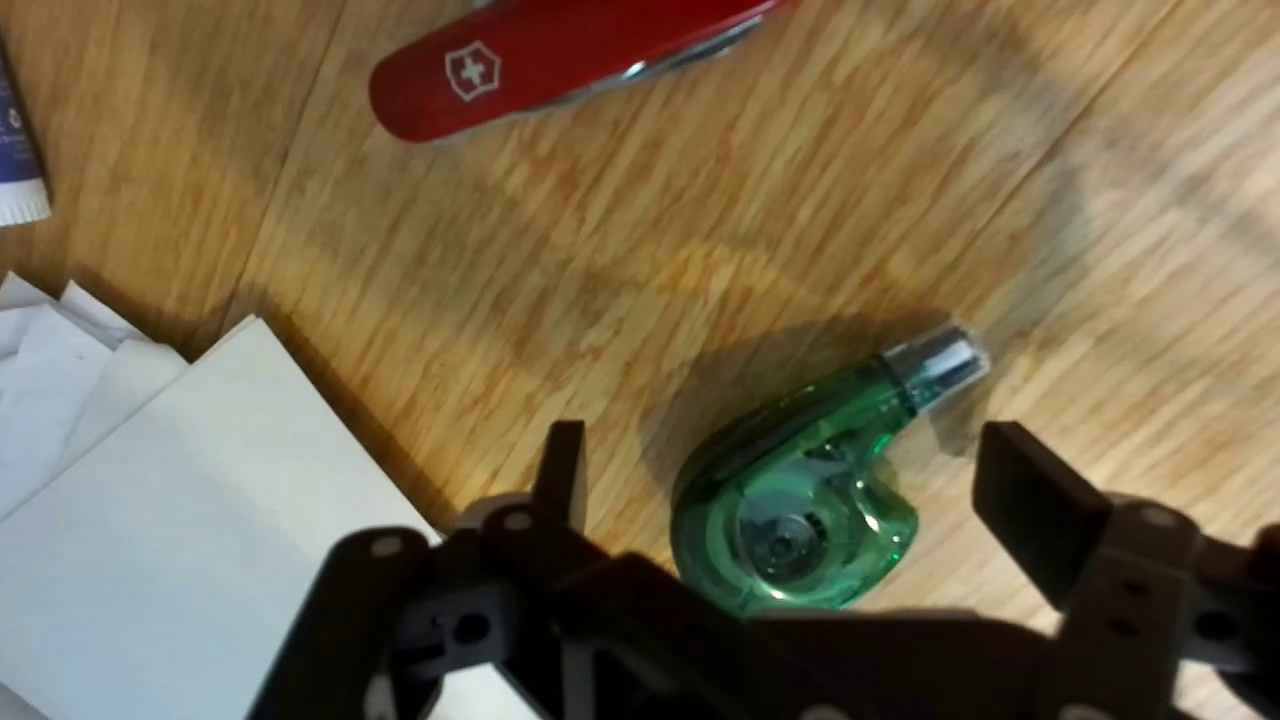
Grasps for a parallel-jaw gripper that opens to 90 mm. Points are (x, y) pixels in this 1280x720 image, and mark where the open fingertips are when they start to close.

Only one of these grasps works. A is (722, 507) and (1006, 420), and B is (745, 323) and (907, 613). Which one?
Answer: B

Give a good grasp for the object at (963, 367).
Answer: [[775, 339], [898, 594]]

